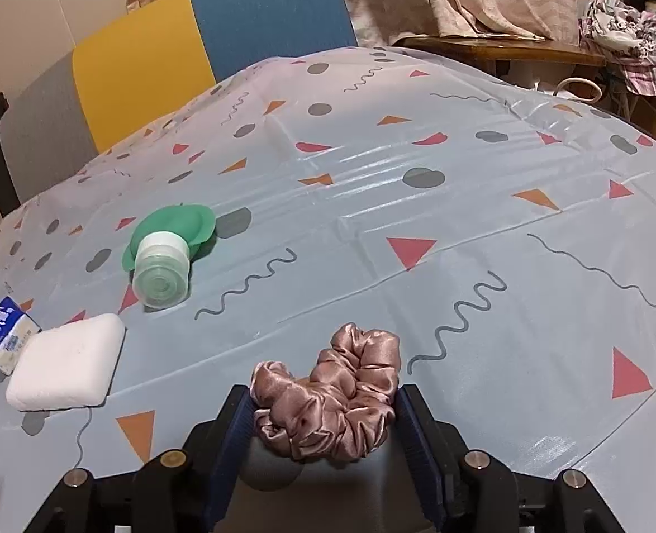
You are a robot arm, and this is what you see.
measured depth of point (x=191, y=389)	15 cm.
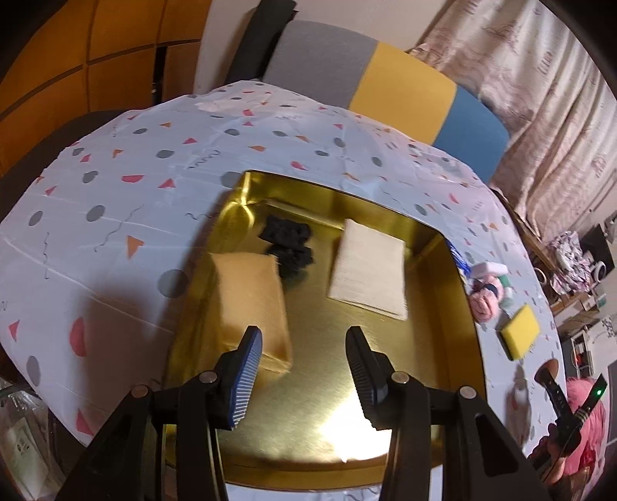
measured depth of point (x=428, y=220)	41 cm.
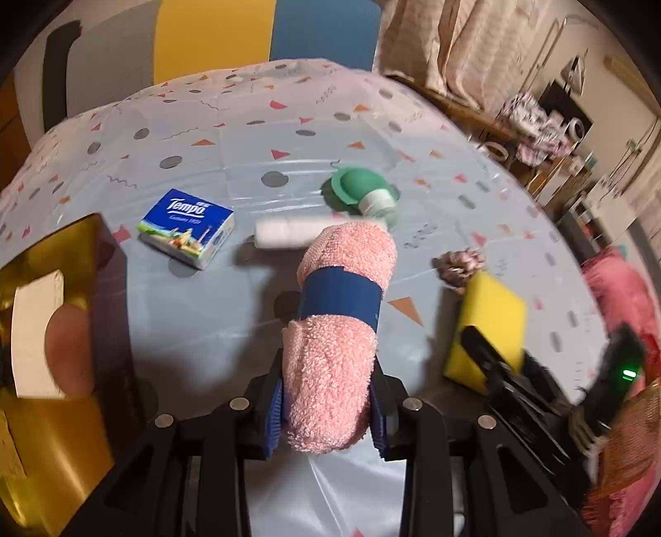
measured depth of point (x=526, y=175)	137 cm.
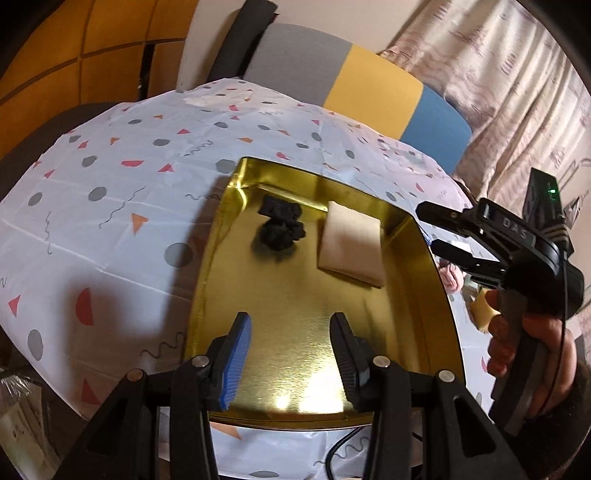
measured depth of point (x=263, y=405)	16 cm.
